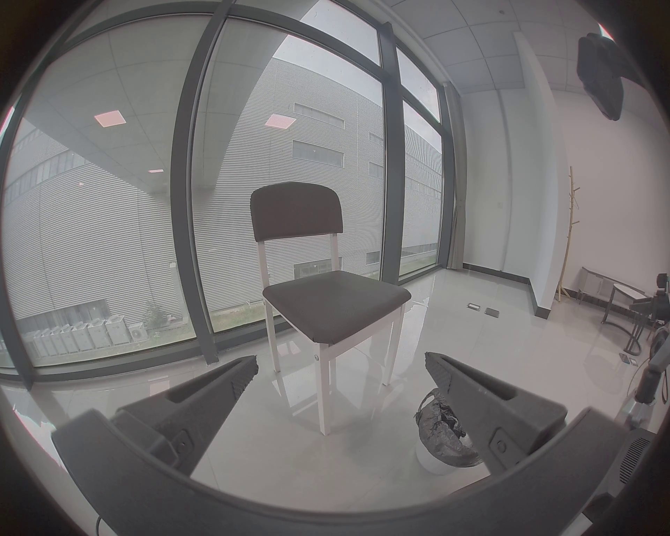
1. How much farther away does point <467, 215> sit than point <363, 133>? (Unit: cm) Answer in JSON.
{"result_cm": 113}
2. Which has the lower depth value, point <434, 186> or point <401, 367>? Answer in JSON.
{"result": "point <401, 367>"}
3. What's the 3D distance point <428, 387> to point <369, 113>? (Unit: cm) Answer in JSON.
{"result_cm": 194}
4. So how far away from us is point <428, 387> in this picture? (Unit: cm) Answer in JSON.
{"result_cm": 65}
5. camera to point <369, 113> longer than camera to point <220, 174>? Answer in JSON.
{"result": true}
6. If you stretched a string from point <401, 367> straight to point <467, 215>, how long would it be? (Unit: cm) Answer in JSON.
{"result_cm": 270}
